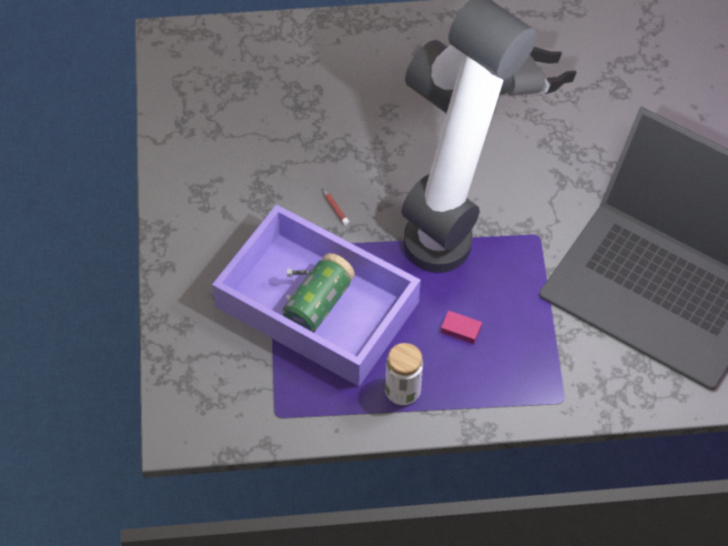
Q1. What distance separates the block at pixel 460,328 from the camera? Report lengths in meters. Tell me briefly.
A1. I'd estimate 2.63 m.

Q2. between the spot at pixel 493,458 and the marker at pixel 336,207 which is further from camera
Tell me briefly.
A2. The spot at pixel 493,458, it's more distant.

Q3. I want to know how far the jar at pixel 404,374 is from the camera. Report lengths in meters. Tell me briefly.
A3. I'd say 2.47 m.

Q4. Does the spot at pixel 453,116 appear closer to the camera than the spot at pixel 166,116 in this picture?
A4. yes

Q5. Which is farther from the spot the photo was taken from, the spot at pixel 540,328 or the spot at pixel 107,124? Tell me briefly.
A5. The spot at pixel 107,124 is further away.

Q6. Is distance camera to the spot at pixel 420,386 smaller than 3 m?
A6. yes

